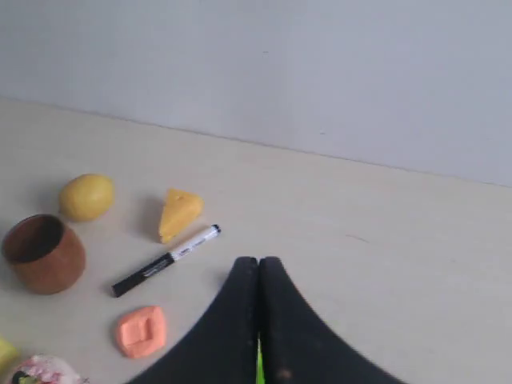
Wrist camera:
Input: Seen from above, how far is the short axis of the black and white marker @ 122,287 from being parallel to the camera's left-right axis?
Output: 53°
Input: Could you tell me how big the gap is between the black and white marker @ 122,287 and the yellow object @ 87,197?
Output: 0.104m
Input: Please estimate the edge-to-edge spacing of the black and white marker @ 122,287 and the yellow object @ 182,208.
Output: 0.020m
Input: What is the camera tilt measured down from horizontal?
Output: 50°
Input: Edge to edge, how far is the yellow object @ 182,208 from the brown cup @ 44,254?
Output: 0.087m
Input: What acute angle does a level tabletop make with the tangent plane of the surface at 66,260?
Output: 84°
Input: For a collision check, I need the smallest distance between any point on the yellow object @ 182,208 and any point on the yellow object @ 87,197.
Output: 0.077m
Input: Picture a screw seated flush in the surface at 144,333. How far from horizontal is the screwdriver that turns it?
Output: 83°
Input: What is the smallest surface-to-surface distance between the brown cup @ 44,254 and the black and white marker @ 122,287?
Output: 0.040m
